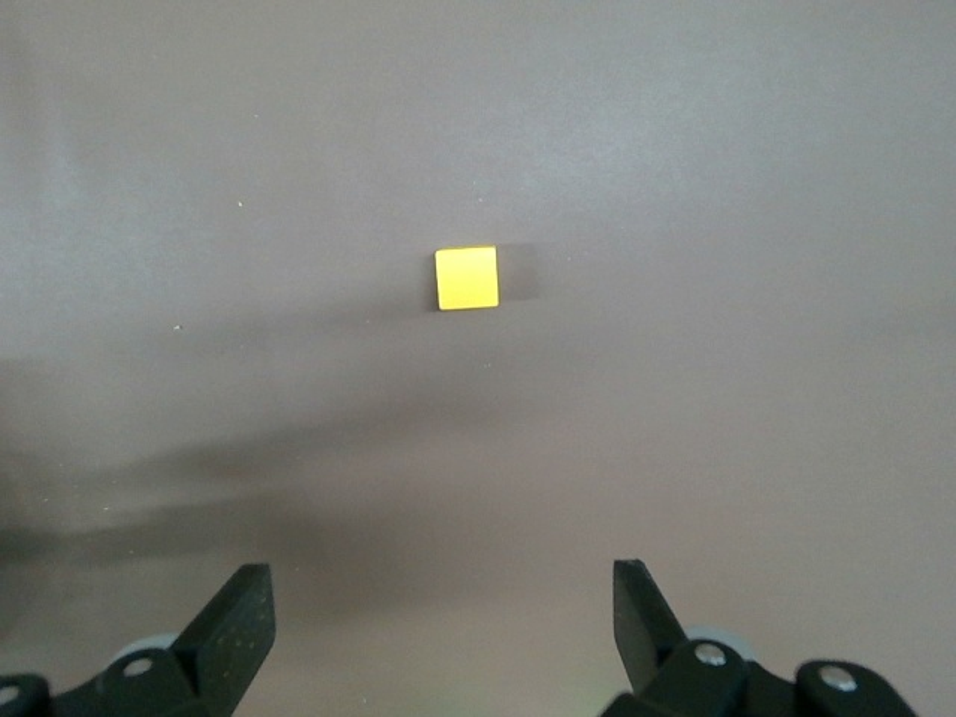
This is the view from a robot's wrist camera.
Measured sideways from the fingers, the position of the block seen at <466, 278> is 1 millimeter to the right.
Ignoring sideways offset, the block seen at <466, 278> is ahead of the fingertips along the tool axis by 351 millimeters.
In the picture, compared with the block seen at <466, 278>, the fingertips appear lower.
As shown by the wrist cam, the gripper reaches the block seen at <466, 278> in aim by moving up.
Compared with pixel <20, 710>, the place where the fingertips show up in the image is higher.
